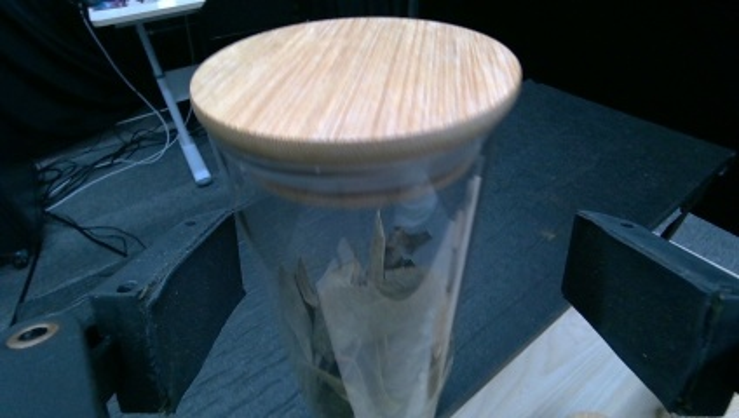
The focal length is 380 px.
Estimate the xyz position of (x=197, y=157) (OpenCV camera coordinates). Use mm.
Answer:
(-838, -252, 1838)

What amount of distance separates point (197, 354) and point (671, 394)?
9.0cm

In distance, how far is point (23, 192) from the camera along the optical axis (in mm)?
1487

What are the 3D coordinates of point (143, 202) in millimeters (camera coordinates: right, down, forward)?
(-973, -28, 1621)

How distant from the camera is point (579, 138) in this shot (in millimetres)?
339

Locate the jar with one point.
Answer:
(375, 288)

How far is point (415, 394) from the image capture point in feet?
0.435

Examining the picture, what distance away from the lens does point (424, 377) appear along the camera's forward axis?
132mm

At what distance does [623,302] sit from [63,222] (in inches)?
77.76

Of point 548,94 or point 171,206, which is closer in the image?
point 548,94

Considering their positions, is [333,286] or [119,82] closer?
[333,286]

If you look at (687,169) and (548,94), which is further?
(548,94)

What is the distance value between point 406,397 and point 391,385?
1.3 cm

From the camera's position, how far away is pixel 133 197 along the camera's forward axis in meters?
1.651

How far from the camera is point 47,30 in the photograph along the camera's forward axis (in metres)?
1.551

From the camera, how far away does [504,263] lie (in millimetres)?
237

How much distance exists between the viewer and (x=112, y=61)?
1.712 metres

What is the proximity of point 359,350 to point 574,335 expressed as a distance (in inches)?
16.18
